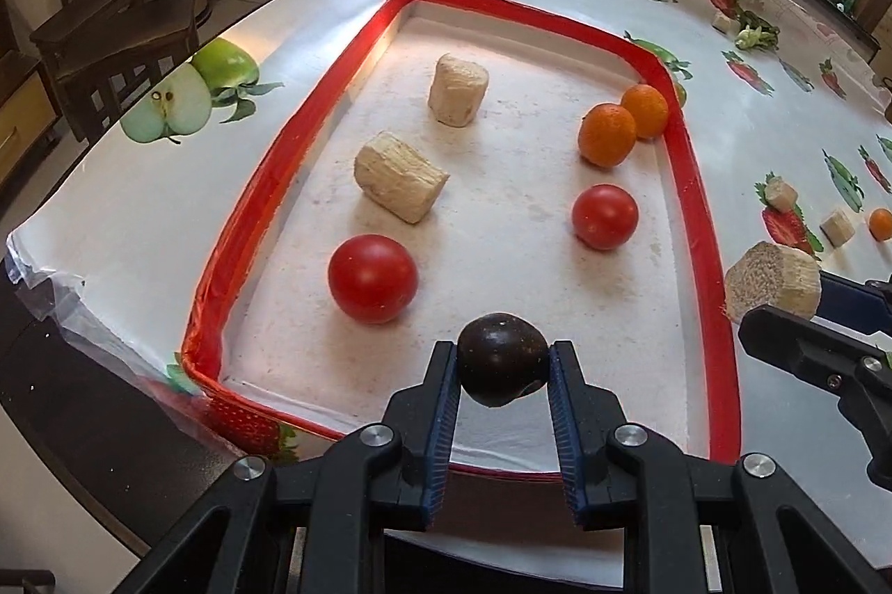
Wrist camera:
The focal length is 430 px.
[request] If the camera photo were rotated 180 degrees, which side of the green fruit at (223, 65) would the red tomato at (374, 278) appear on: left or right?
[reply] Left.
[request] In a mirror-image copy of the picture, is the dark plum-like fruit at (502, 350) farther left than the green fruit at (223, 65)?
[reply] Yes.
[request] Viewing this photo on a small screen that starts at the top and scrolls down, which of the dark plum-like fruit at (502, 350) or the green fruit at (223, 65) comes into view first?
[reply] The green fruit.
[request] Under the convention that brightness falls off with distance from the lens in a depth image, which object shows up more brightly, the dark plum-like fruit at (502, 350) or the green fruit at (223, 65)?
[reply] The dark plum-like fruit.
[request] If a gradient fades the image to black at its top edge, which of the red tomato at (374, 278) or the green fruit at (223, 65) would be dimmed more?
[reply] The green fruit.
